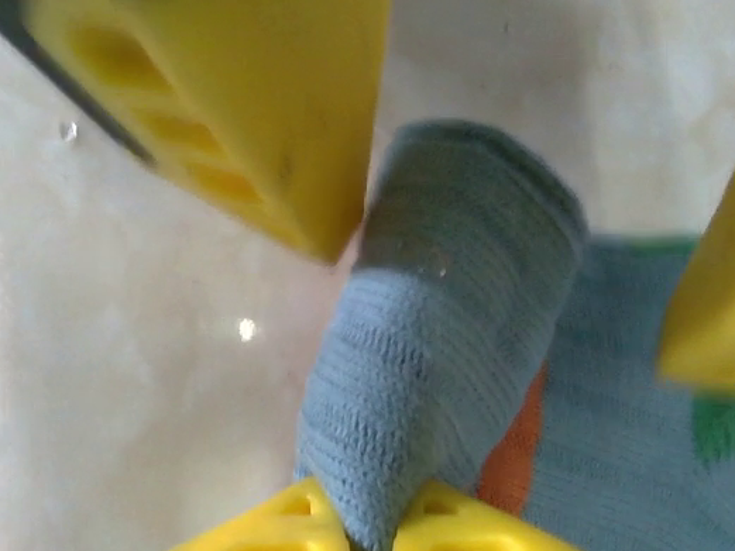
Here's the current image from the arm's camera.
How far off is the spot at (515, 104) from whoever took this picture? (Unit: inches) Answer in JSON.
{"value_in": 5.5}
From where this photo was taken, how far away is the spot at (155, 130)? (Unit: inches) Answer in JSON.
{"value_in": 2.5}
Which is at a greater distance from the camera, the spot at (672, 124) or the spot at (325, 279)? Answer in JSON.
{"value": "spot at (672, 124)"}
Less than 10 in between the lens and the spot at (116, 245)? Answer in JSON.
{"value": true}
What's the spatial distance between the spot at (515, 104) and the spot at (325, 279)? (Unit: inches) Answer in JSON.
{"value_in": 2.6}
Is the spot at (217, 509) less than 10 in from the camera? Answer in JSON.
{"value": true}
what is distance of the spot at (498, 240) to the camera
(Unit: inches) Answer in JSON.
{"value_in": 3.8}
